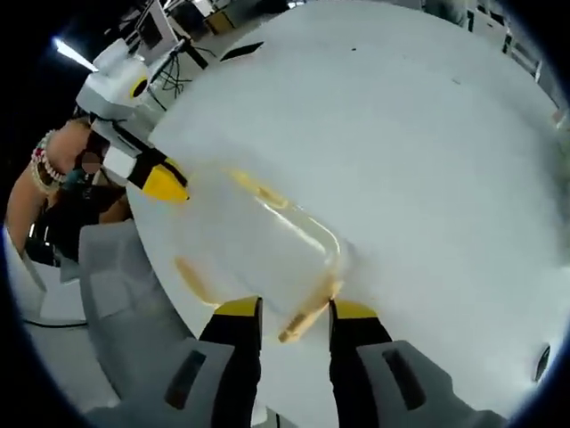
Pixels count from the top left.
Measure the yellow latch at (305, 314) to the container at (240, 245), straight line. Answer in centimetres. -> 14
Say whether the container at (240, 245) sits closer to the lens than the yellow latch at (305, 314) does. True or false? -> False
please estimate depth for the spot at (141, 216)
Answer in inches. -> 14
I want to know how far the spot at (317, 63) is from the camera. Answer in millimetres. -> 266
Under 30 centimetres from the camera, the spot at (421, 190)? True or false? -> True
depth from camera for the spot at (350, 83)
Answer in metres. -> 0.23
